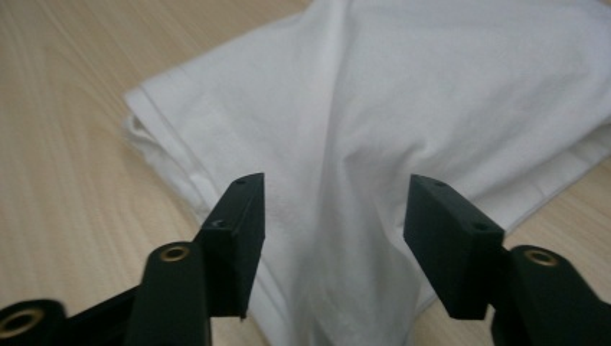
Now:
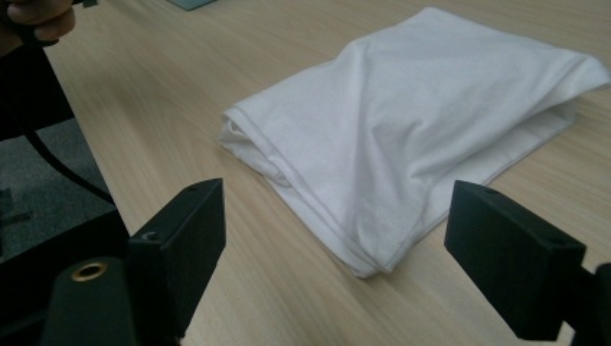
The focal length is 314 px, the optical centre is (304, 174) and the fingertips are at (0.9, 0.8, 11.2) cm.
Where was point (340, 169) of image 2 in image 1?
[296, 204]
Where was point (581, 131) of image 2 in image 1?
out of view
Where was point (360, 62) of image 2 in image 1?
[340, 24]
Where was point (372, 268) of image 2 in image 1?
out of view
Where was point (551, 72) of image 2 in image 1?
out of view
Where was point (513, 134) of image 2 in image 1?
[553, 160]
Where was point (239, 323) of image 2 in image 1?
out of view
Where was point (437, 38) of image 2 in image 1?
out of view
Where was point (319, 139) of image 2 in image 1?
[266, 152]
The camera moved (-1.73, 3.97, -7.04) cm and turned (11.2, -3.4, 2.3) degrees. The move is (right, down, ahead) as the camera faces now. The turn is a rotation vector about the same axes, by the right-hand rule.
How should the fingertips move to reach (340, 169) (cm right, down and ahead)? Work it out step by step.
In image 1: (296, 204)
Lens distortion: small
Without the rotation = (296, 204) rotated by (-11.2, 3.4, -2.3) degrees = (317, 268)
Shift in y = 268 - 169 = 99 px
Pixels from centre = 268 - 174 = 94 px
Depth = (focal length × move down - pixels from centre × move ahead) / shift = (314 × 3.97 - 94 × (-7.04)) / 99 = (1246.58 - (-661.76)) / 99 = 1908.34 / 99 = 19.3 cm
Right of the camera = (x - centre x) × depth / focal length = (340 - 304) × 19.3 / 314 = 2.2 cm
Down from the camera = (y - centre y) × depth / focal length = (169 - 174) × 19.3 / 314 = -0.3 cm
Offset = (right, down, depth) - fingertips = (2.2, -0.3, 19.3) - (0.9, 0.8, 11.2) = (1.3, -1.1, 8.1) cm
Would closing now pinch that exact spot? no
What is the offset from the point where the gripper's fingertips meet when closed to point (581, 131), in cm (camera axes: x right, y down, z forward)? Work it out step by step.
In image 1: out of view, so can't triangulate
Depth ≈ 20.9 cm
Right of the camera ≈ 18.7 cm
Down from the camera ≈ -2.9 cm
Offset = (right, down, depth) - fingertips = (18.7, -2.9, 20.9) - (0.9, 0.8, 11.2) = (17.8, -3.7, 9.7) cm
Would closing now pinch that exact spot? no
